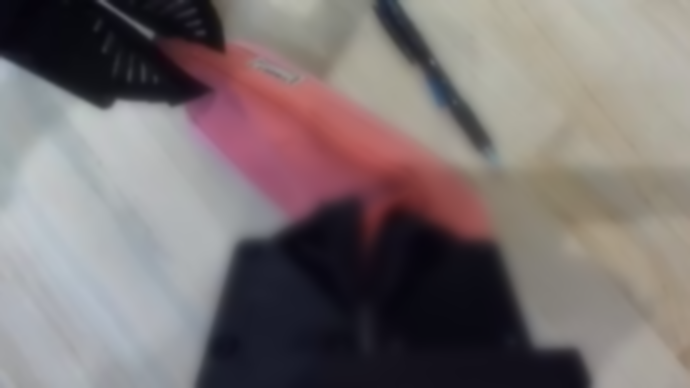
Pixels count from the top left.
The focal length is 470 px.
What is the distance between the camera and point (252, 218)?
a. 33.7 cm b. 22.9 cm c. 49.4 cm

a

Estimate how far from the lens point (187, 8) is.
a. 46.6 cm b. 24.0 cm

b

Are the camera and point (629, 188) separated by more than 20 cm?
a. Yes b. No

a

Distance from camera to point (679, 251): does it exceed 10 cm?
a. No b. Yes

b

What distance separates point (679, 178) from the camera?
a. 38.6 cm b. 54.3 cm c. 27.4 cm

c

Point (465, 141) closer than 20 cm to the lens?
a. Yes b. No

b

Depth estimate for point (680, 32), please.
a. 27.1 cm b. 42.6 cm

a

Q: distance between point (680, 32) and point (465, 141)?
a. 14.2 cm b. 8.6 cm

a

